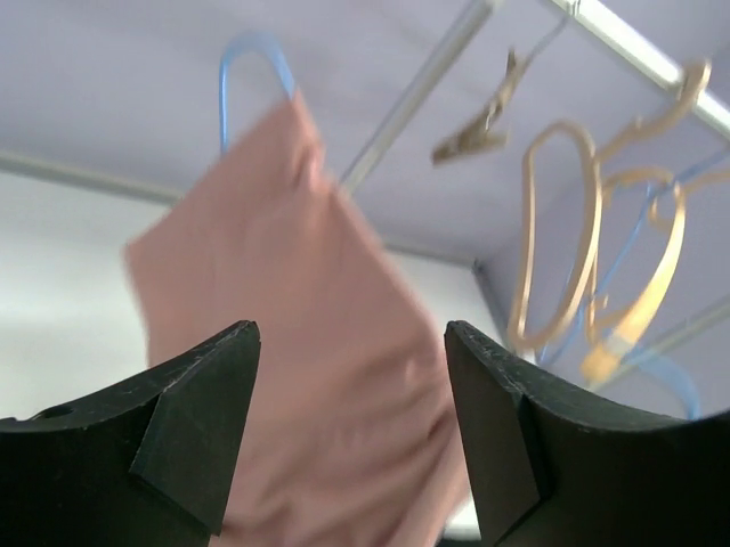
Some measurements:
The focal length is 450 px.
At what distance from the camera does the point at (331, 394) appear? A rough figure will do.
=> 9 inches
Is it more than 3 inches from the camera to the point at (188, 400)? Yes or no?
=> yes
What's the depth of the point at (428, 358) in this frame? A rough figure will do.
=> 8 inches
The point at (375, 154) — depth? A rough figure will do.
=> 19 inches
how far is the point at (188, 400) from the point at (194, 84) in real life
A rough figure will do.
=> 23 inches
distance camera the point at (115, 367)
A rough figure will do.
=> 19 inches
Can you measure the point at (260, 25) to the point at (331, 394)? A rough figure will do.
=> 19 inches
